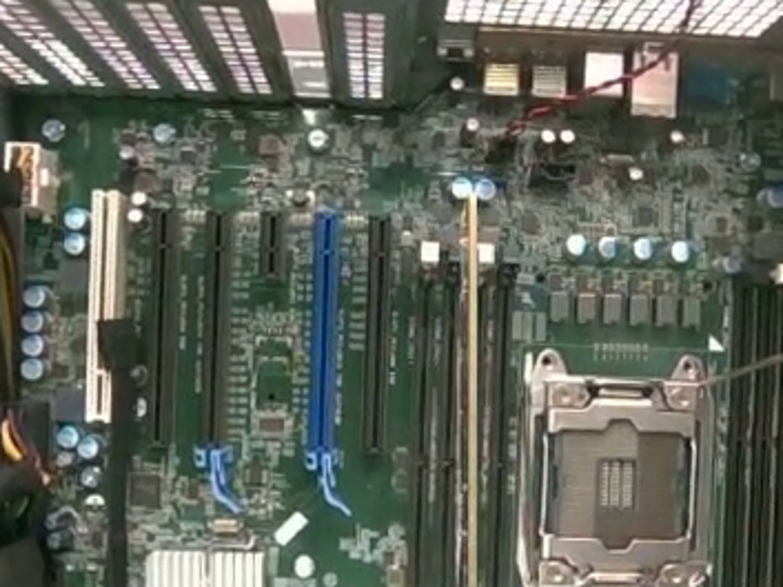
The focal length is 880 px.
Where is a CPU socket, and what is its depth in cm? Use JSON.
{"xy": [617, 450], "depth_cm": 34.1}
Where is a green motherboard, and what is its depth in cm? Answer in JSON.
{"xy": [282, 262], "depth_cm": 32.8}
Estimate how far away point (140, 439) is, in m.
0.334
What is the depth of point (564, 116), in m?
0.340
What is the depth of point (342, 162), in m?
0.337
